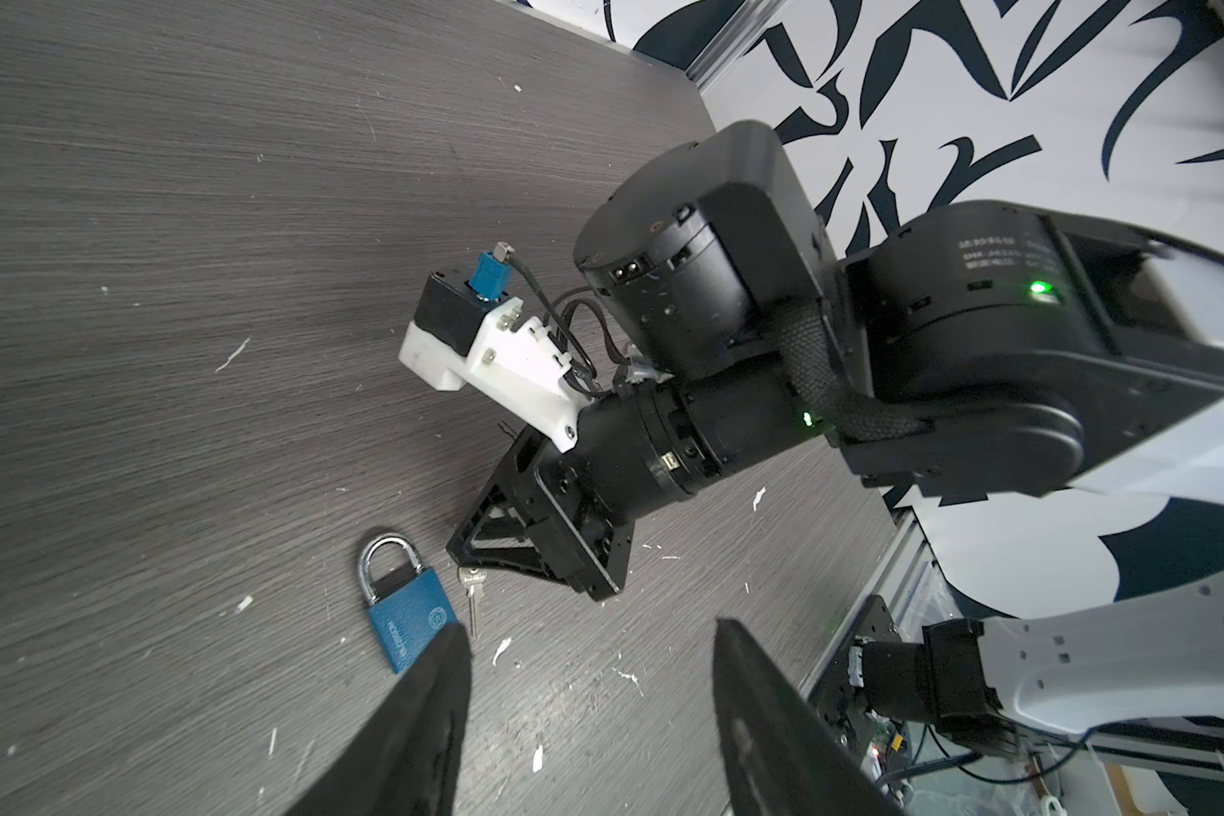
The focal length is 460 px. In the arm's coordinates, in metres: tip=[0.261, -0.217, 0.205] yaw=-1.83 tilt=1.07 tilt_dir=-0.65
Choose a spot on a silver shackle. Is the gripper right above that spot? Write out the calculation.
Silver shackle: pixel (396, 539)
Spot straight below the gripper: (365, 651)
Error right in the picture ≈ 0.005 m
Error up in the picture ≈ 0.052 m
Picture right, in the arm's axes = (cos(yaw), sin(yaw)) = (cos(-1.83), sin(-1.83)) = (-0.256, -0.967)
Picture up, in the arm's axes = (-sin(yaw), cos(yaw)) = (0.967, -0.256)
Move = error right × picture right + error up × picture up = 0.005 × (-0.256, -0.967) + 0.052 × (0.967, -0.256) = (0.049, -0.018) m
New position = tip + move = (0.261, -0.217) + (0.049, -0.018) = (0.310, -0.235) m
Distance to move = √(0.049² + (-0.018)²) = 0.052 m
Lined up (within 0.02 m)? 0.052 ≥ 0.02, so no
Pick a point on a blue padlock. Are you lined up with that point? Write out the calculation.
Blue padlock: pixel (415, 610)
Spot straight below the gripper: (365, 651)
Error right in the picture ≈ 0.017 m
Error up in the picture ≈ 0.018 m
Picture right, in the arm's axes = (cos(yaw), sin(yaw)) = (cos(-1.83), sin(-1.83)) = (-0.256, -0.967)
Picture up, in the arm's axes = (-sin(yaw), cos(yaw)) = (0.967, -0.256)
Move = error right × picture right + error up × picture up = 0.017 × (-0.256, -0.967) + 0.018 × (0.967, -0.256) = (0.013, -0.021) m
New position = tip + move = (0.261, -0.217) + (0.013, -0.021) = (0.274, -0.238) m
Distance to move = √(0.013² + (-0.021)²) = 0.025 m
Lined up (within 0.02 m)? 0.025 ≥ 0.02, so no
